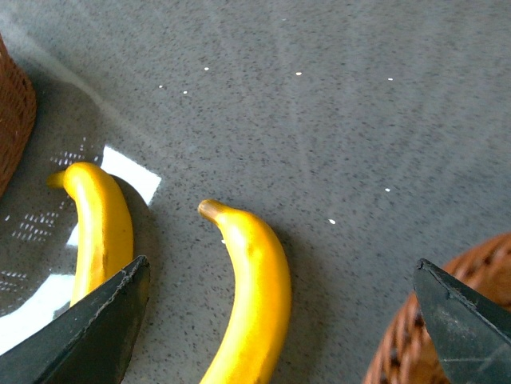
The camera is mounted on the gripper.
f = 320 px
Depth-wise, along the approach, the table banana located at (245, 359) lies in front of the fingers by 1.9 in.
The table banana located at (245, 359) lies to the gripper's left.
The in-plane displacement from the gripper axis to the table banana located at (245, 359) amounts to 0.6 in left and 4.9 in down.
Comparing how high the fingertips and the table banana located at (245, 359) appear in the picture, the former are higher.
